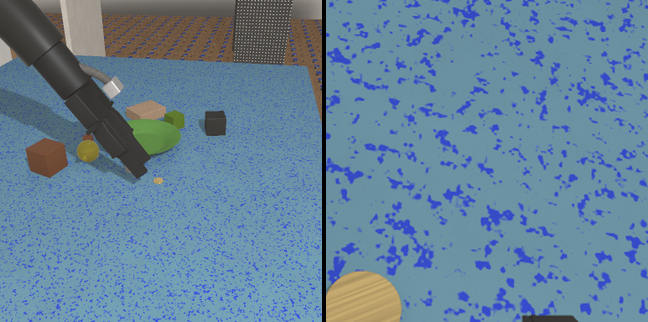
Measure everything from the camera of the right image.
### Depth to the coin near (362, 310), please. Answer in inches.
approx. 6.5 in

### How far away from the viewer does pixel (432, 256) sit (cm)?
approx. 17.8 cm

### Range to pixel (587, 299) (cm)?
approx. 18.1 cm

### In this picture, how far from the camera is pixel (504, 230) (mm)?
approx. 186 mm

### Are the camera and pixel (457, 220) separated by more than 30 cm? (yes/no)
no

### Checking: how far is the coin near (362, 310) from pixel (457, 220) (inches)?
approx. 1.4 in

